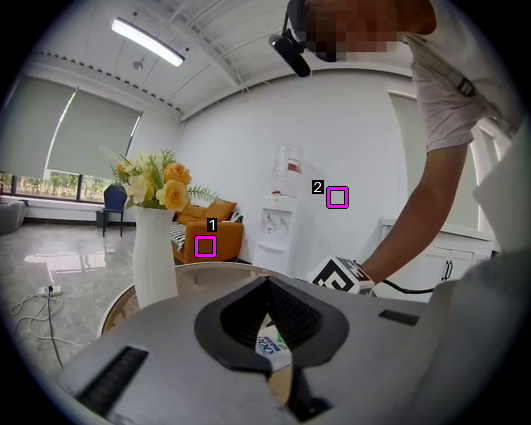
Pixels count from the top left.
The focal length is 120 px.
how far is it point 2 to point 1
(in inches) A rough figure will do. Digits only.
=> 51
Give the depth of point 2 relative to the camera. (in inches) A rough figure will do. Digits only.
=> 42
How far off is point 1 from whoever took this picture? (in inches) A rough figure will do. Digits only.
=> 41
